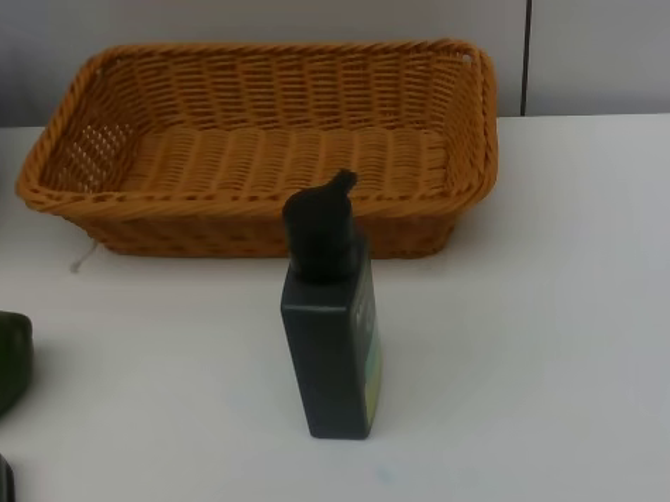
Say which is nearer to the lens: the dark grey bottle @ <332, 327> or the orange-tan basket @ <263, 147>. dark grey bottle
